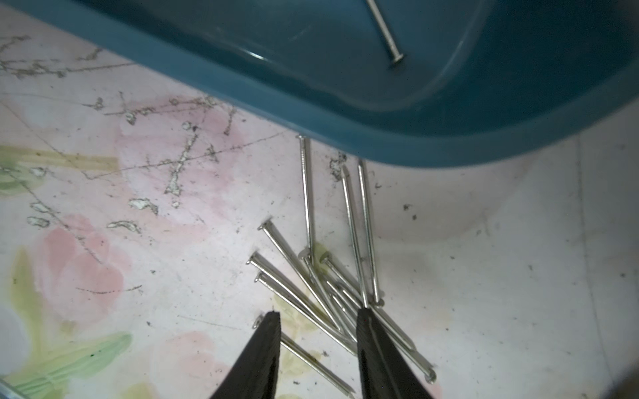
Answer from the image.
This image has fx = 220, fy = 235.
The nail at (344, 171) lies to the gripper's right.
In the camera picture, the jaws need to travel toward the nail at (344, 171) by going up.
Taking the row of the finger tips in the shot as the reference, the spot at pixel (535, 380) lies below it.
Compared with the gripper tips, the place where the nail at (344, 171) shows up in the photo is higher.
